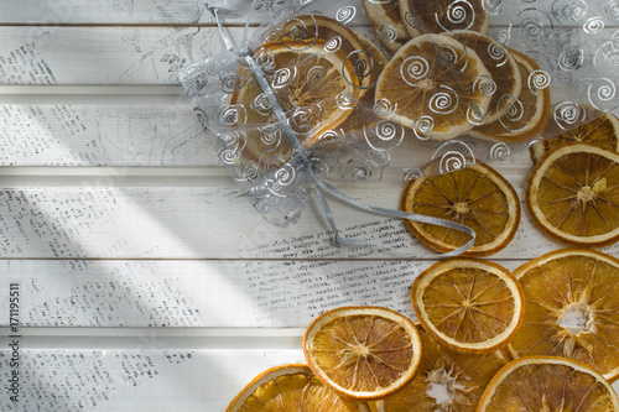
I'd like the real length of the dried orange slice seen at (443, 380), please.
About 67 millimeters
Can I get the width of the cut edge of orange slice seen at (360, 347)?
About 55 millimeters
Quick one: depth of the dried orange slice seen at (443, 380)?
About 387 millimeters
